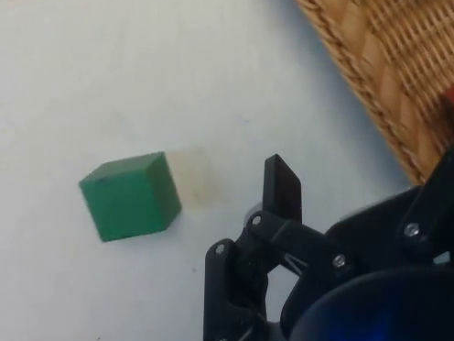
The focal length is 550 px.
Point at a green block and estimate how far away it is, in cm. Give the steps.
Pixel: (131, 196)
Edge pixels: (89, 210), (174, 185)
Span in pixels = √((174 - 89)² + (210 - 185)²) = 89 px
True span ≈ 6.4 cm
Distance from the camera = focal length × true span / span in pixels = 550 × 6.4 / 89 = 39.6 cm
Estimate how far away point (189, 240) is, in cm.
46.2
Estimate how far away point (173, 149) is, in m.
0.435
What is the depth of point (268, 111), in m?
0.421
